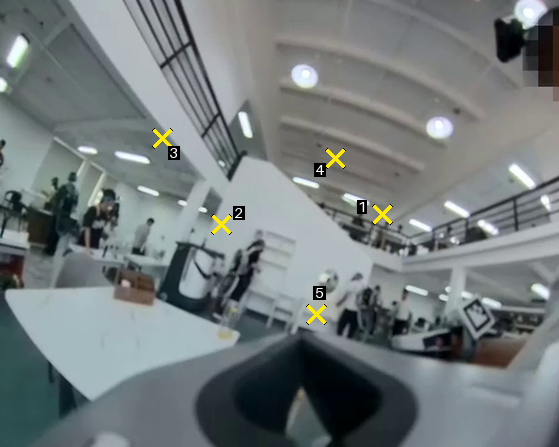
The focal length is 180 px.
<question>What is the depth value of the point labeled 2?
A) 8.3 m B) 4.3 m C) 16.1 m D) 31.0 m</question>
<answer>B</answer>
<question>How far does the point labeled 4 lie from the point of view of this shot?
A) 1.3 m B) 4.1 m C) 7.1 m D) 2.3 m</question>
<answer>C</answer>
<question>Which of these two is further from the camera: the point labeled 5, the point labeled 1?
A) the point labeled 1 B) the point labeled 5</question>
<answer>A</answer>
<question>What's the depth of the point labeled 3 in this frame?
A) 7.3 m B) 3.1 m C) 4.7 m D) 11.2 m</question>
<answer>B</answer>
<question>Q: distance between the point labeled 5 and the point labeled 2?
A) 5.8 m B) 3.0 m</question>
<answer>B</answer>
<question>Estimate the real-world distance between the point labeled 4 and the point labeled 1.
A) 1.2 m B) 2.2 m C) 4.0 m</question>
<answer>C</answer>
